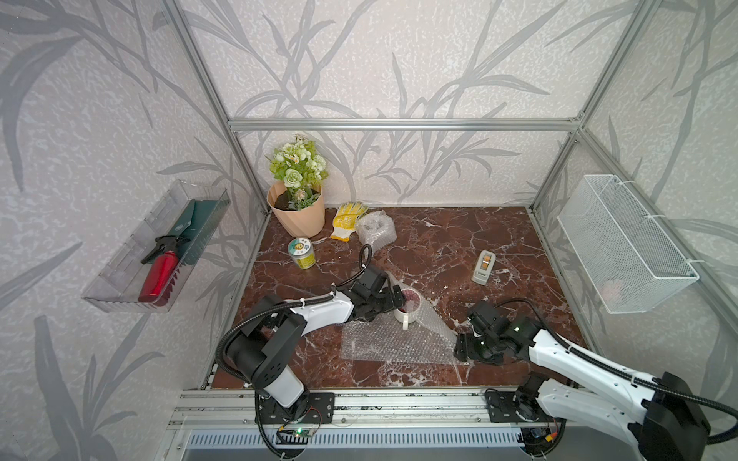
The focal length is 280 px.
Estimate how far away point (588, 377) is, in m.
0.48
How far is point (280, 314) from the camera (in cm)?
50.8
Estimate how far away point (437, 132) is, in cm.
100.9
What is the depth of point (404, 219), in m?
1.19
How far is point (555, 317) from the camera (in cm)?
91.8
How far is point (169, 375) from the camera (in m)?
0.74
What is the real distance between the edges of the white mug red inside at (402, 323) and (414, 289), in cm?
11.0
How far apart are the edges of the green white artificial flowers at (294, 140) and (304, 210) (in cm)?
24.0
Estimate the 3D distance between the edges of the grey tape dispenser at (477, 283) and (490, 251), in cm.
12.6
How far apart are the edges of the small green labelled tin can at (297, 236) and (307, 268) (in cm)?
12.1
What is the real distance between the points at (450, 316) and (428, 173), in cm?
56.2
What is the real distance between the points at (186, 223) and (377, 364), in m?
0.65
